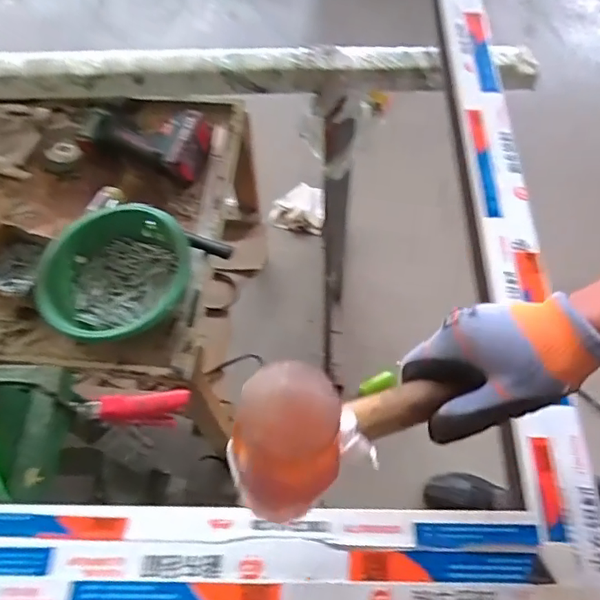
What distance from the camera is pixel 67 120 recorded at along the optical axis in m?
1.053

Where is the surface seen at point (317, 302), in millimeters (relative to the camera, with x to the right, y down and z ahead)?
(50, 4, 1504)

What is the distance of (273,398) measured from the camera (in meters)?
0.311

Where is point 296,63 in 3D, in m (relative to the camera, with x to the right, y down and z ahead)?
(-0.005, -0.343, 0.763)

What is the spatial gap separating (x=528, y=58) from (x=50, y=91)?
0.718 metres

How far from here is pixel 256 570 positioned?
0.421 m

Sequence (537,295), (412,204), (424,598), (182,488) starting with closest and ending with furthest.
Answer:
(424,598)
(537,295)
(182,488)
(412,204)

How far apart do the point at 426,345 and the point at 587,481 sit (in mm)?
192

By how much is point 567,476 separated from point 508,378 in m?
0.159

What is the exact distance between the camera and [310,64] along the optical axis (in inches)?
30.02

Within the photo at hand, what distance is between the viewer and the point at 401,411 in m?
0.365

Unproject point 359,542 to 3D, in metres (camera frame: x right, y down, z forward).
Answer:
(0.046, 0.184, 0.426)

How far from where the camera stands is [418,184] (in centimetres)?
170.8

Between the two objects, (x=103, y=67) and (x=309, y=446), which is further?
(x=103, y=67)

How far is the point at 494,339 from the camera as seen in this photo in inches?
13.97

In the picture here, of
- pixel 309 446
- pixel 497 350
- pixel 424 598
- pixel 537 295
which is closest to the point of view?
pixel 309 446

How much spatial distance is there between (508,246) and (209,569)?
0.398 m

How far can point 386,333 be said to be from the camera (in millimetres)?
1850

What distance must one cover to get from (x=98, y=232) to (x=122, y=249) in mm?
45

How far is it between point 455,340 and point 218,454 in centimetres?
103.8

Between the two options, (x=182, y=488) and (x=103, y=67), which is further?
(x=182, y=488)

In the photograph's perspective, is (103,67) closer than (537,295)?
No

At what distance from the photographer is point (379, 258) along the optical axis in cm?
174.2
